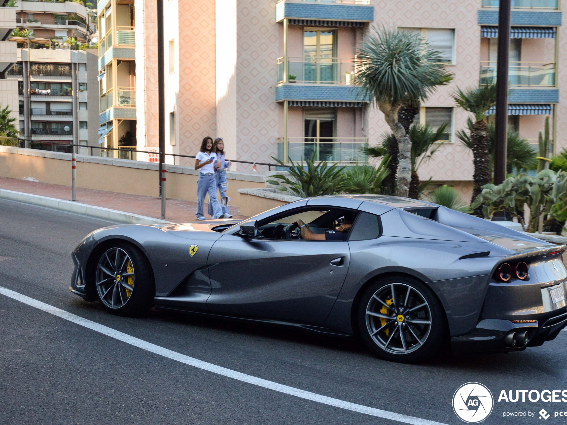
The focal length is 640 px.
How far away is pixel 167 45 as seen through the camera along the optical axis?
3077 cm

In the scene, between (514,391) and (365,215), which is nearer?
(514,391)

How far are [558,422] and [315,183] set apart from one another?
9874 millimetres

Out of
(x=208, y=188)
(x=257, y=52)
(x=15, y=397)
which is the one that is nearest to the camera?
(x=15, y=397)

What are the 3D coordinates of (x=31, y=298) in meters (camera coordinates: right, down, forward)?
(-2.52, 0.86, 6.40)

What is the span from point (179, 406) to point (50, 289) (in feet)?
11.7

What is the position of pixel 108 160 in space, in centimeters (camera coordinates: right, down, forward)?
(-531, -156, 1943)

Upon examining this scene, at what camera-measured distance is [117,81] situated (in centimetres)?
3913

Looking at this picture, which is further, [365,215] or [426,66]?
[426,66]

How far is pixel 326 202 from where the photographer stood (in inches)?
217

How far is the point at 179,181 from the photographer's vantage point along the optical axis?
18502mm

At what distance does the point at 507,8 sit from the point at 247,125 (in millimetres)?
17073

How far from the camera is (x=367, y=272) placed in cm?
492

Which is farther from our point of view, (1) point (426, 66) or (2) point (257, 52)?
(2) point (257, 52)

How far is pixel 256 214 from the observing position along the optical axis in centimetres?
1465

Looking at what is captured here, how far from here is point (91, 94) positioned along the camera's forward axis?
238ft

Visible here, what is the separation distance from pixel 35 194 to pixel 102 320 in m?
12.1

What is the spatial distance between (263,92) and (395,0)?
696 cm

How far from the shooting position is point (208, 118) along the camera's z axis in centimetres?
2949

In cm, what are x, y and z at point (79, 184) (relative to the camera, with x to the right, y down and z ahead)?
(-636, -89, 2002)

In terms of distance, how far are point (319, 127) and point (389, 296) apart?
2361 centimetres

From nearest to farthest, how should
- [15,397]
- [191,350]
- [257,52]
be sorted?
[15,397] < [191,350] < [257,52]

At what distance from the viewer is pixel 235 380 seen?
4.35 meters
